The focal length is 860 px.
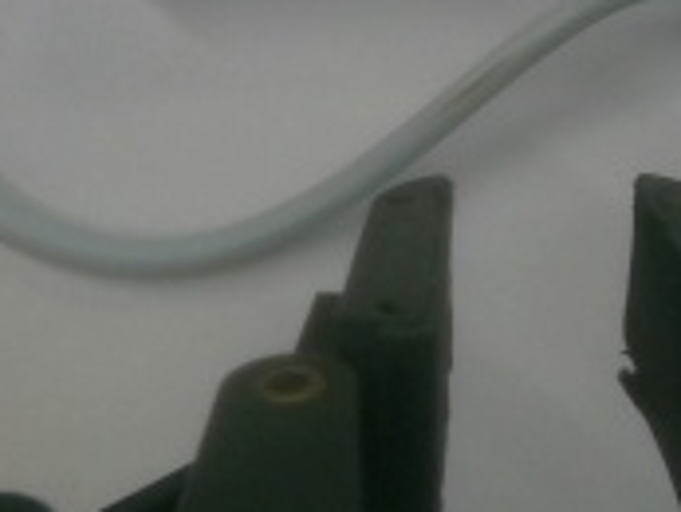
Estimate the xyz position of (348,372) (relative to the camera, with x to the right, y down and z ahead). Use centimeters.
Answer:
(0.1, 1.0, 7.4)

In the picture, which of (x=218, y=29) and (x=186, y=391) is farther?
(x=218, y=29)

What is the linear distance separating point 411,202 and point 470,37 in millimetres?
99

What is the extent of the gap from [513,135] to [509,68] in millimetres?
17

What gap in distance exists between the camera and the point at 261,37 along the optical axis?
0.643 feet

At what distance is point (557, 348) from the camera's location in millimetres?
159

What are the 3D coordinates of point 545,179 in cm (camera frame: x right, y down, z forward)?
(4.2, -1.6, 17.2)

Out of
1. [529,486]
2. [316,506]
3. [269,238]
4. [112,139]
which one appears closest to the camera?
[316,506]

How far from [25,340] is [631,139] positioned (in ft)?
0.419

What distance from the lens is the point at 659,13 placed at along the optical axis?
181 millimetres

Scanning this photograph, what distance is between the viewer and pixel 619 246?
0.540 ft

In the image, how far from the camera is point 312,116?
0.612ft

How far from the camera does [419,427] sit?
76 millimetres

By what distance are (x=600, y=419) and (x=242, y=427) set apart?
10.2 centimetres

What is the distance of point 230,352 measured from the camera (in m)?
0.171

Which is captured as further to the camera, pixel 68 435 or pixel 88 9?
pixel 88 9

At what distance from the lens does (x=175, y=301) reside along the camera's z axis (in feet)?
0.579

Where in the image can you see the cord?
(242,238)
